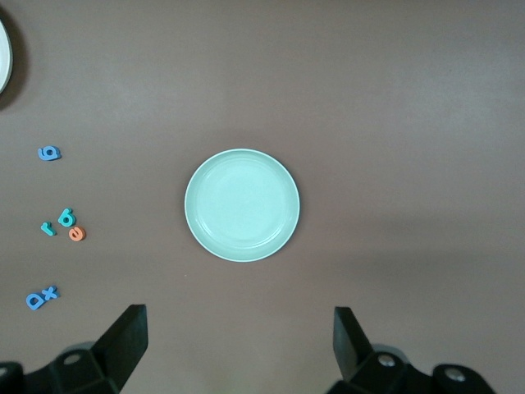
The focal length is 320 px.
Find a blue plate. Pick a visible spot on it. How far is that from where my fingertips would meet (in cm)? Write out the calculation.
Where the fingertips would meet: pixel (243, 313), depth ≈ 16.4 cm
Blue plate: pixel (241, 201), depth ≈ 56.8 cm
Forward = object depth − fingertip depth = 56.8 − 16.4 = 40.4 cm
Right of the fingertips ≈ -3.0 cm
Down from the fingertips ≈ -5.4 cm
Straight-line distance = √(forward² + right² + down²) = √(40.4² + (-3.0)² + (-5.4)²) = 40.9 cm
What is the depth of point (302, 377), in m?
0.630
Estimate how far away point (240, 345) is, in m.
0.621
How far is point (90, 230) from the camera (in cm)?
58.7
